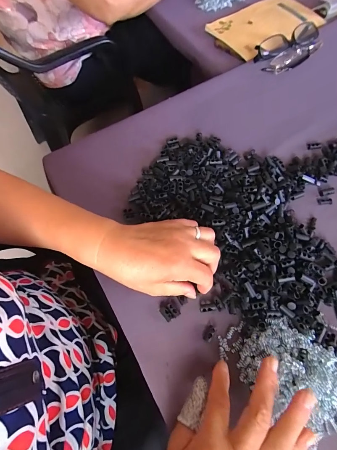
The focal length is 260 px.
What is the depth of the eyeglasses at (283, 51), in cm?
47.4
